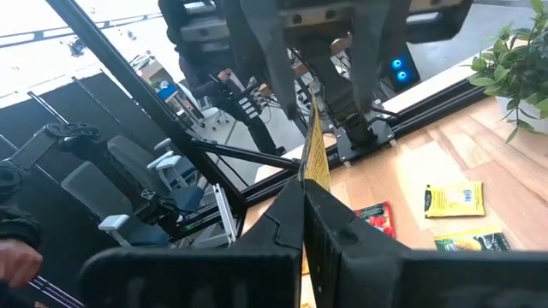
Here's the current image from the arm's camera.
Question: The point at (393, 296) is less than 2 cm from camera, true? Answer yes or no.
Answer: No.

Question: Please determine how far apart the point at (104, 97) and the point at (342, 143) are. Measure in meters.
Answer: About 3.019 m, straight-line.

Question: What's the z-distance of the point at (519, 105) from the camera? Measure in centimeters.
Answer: Looks like 38.5 cm.

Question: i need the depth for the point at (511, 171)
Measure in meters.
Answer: Depth: 0.393 m.

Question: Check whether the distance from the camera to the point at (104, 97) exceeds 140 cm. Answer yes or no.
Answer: Yes.

